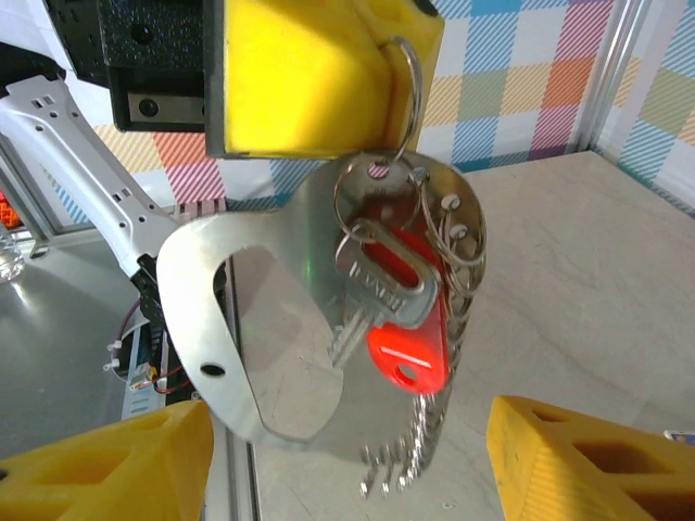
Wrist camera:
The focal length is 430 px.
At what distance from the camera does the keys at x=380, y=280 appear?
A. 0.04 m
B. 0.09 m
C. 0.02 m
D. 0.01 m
B. 0.09 m

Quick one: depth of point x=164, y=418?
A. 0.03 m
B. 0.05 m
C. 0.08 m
C. 0.08 m

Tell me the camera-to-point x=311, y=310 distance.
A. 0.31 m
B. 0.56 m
B. 0.56 m

